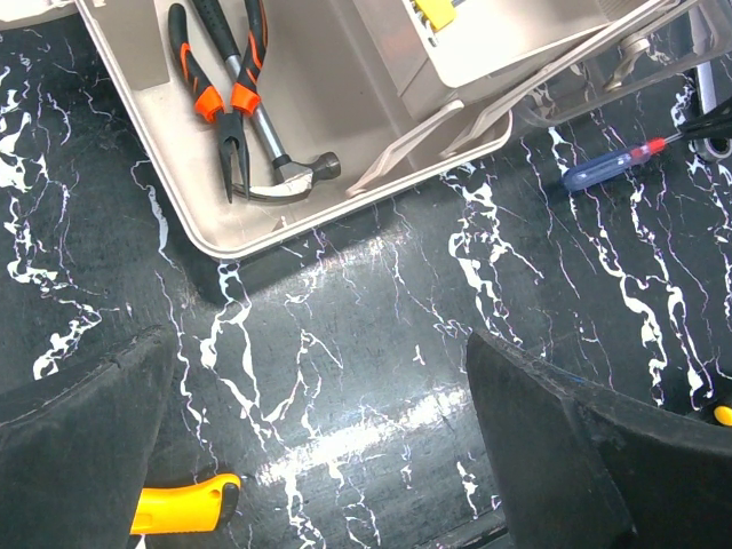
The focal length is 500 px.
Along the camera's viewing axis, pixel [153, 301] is 0.338 m out.
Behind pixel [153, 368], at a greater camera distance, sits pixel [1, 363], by 0.172 m.
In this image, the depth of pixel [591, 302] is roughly 0.449 m.
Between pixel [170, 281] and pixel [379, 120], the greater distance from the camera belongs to pixel [379, 120].
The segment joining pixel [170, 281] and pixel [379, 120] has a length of 0.211 m.
